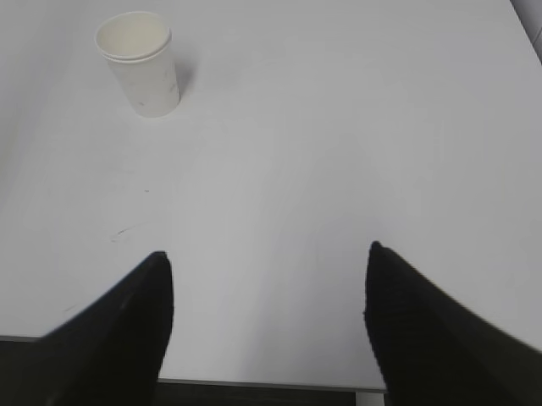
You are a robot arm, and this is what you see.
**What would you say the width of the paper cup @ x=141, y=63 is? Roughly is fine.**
The true width of the paper cup @ x=141, y=63 is 6cm.

